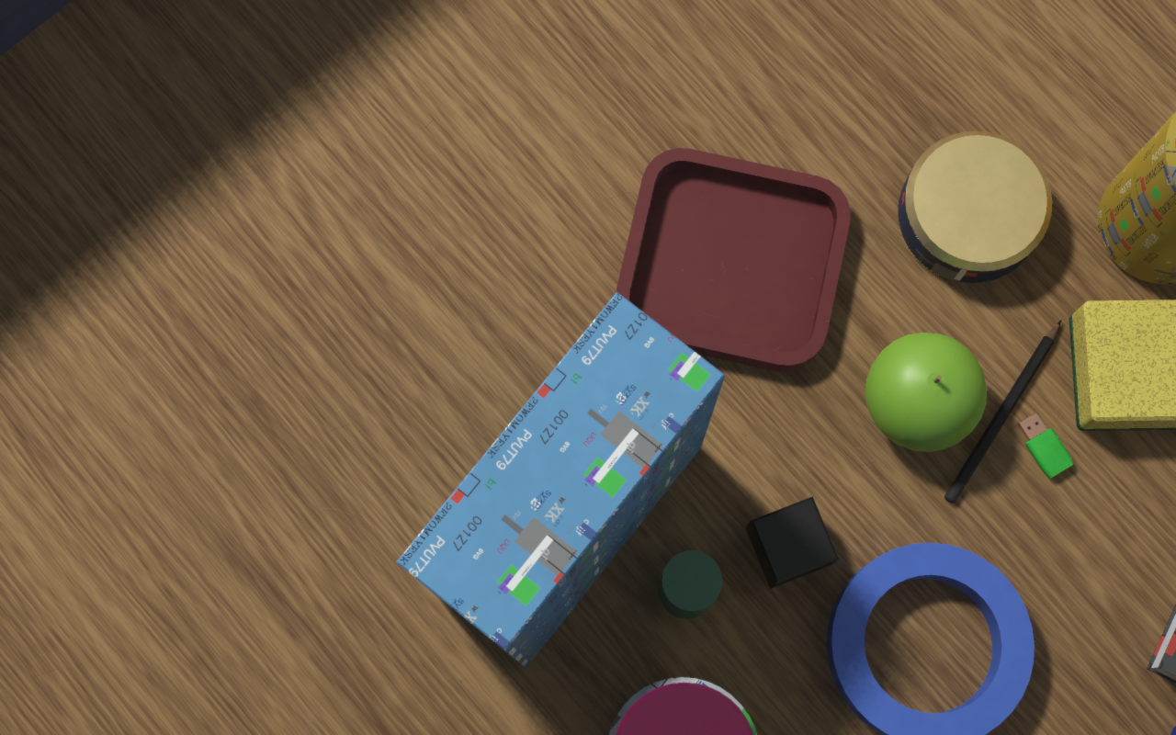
The distance between the lens and the USB stick at <1045, 446> is 100.2 centimetres.
The camera's distance to point <500, 673> comes out to 98.6 centimetres.
The distance between the lens and the cube at <791, 542> is 96.2 centimetres.
The straight-line distance between the cube at <791, 542> and the USB stick at <1045, 446> is 16.4 centimetres.
The box at <568, 480> sits 79.8 centimetres from the camera.
The Euclidean distance from point <877, 117> to the box at <568, 480> measures 37.5 centimetres.
The camera's distance to point <506, 563> comes out to 79.0 centimetres.
